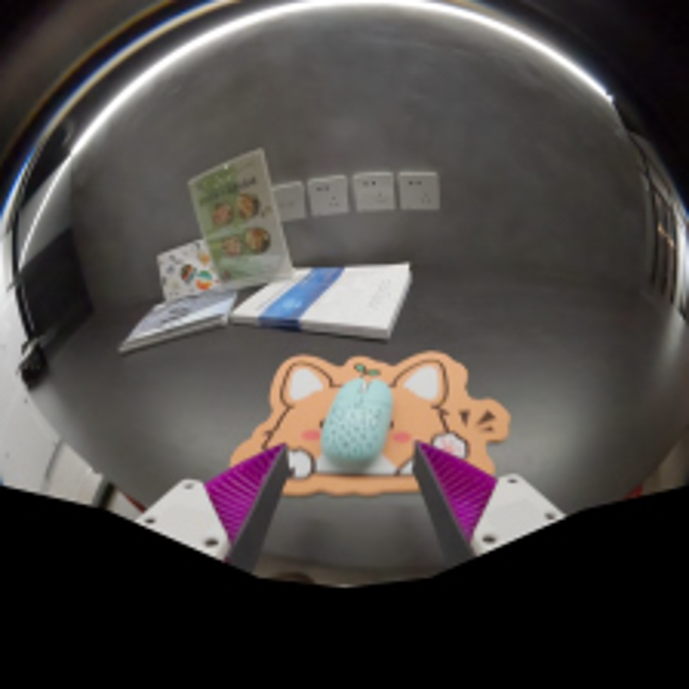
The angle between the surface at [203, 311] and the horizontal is 4 deg.
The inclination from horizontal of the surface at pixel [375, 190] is 89 deg.
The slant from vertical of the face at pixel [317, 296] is 88 deg.
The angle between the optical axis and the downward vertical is 56 deg.
